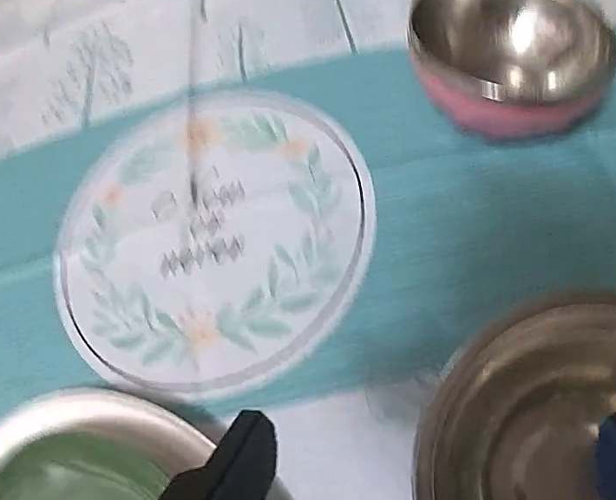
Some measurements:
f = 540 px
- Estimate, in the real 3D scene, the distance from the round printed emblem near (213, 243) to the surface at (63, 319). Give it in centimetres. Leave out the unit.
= 10.4
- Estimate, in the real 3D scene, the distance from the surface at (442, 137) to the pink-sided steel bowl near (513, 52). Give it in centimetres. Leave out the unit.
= 6.9
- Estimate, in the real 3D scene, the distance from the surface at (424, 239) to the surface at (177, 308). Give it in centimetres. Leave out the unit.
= 13.8
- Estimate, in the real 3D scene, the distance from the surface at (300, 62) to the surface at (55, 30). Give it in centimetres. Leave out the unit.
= 27.4
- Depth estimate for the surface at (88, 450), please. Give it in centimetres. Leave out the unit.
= 21.9
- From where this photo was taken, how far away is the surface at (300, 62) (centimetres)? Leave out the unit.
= 35.9
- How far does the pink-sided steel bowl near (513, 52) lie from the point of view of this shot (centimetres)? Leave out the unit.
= 29.1
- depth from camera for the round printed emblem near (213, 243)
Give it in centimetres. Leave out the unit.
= 29.9
